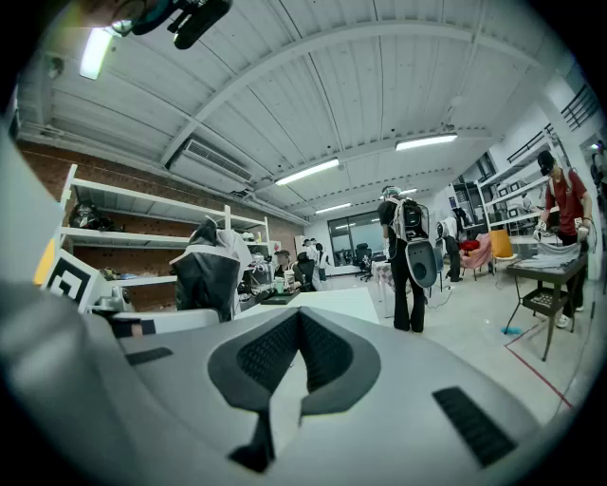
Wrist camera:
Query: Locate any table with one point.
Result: x=332, y=302
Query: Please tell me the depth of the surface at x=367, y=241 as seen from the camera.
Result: 15.3ft.
